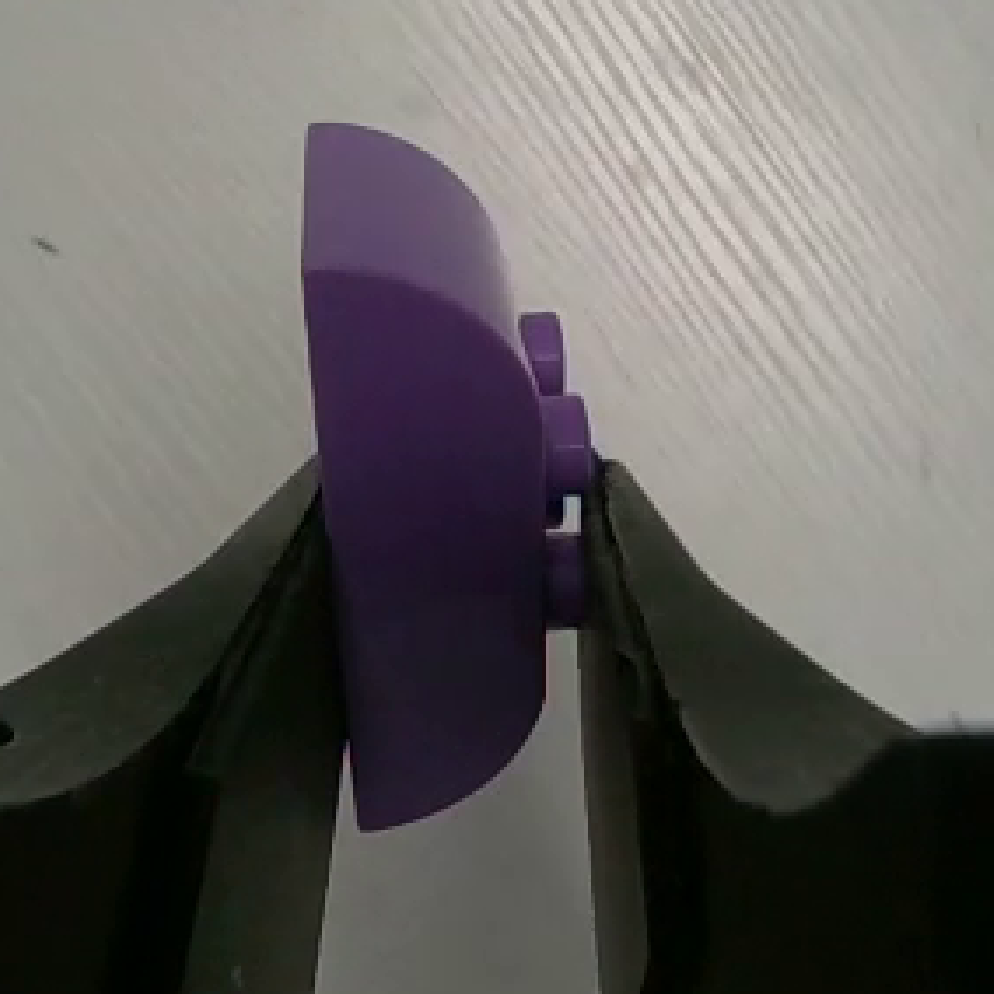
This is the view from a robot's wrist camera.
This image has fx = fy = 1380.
Give me the longest visible dimension of the purple lego at x=453, y=432. (in metres) Return JSON.
=> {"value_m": 0.061}
Give me the depth of the purple lego at x=453, y=432. (in metres) Return JSON.
=> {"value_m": 0.115}
